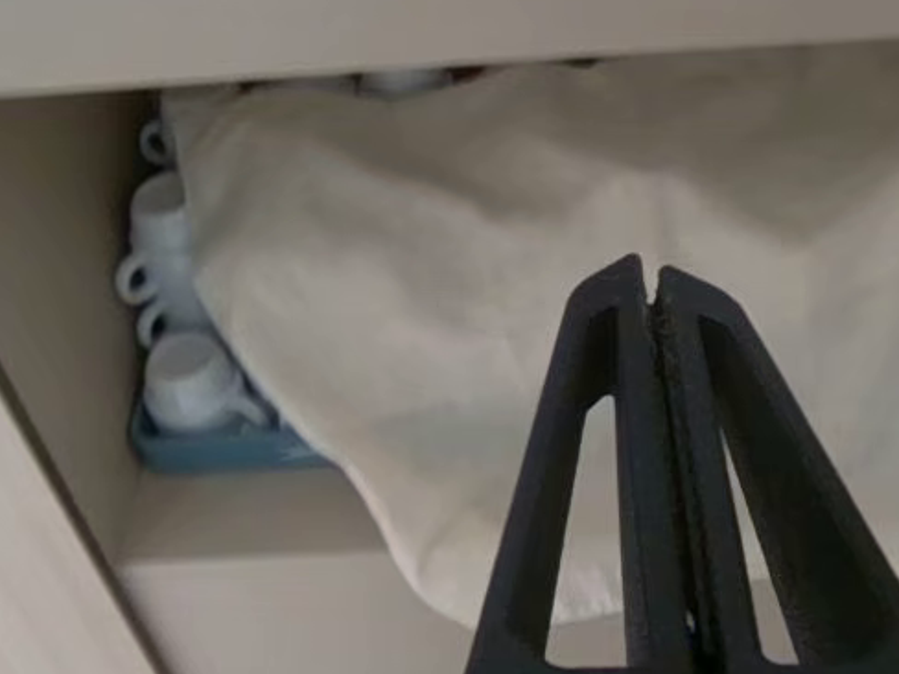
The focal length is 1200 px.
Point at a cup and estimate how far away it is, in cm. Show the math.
Location: (198, 393)
Opposite edges: (206, 336), (206, 431)
Size in pixels = 431 - 336 = 95 px
Actual size ≈ 7.0 cm
Depth = focal length · actual size / size in pixels = 1200 · 7.0 / 95 = 88.4 cm
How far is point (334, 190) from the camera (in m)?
0.827
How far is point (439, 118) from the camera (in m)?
0.858
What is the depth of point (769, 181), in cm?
79.1
